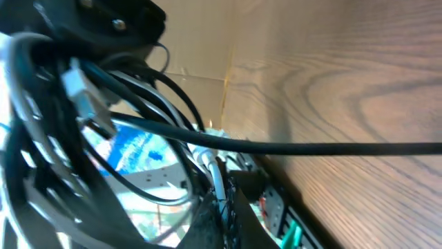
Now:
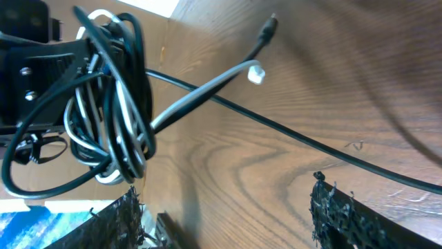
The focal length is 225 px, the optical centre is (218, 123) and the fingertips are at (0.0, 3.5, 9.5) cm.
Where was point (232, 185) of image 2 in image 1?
[345, 117]
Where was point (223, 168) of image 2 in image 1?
[332, 98]
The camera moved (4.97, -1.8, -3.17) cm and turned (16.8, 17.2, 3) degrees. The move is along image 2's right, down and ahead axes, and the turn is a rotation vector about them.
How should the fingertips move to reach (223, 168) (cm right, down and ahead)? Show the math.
Match in image 1: (332, 98)
Lens distortion: small
Corrected for the turn = (332, 98) rotated by (-16.8, -17.2, -3) degrees = (257, 160)
Disparity in x = 257 − 223 = 34 px
Pixels from centre = 257 − 218 = 39 px
Depth = (focal length × move right − pixels from centre × move ahead) / disparity = (225 × 4.97 − 39 × (-3.17)) / 34 = (1118.25 − (-123.63)) / 34 = 1241.88 / 34 = 36.5 cm
Right of the camera = (x − centre x) × depth / focal length = (223 − 218) × 36.5 / 225 = 0.8 cm
Down from the camera = (y − centre y) × depth / focal length = (168 − 123) × 36.5 / 225 = 7.3 cm
Offset = (right, down, depth) − fingertips = (0.8, 7.3, 36.5) − (0.0, 3.5, 9.5) = (0.8, 3.8, 27.0) cm
Between the fingers? no
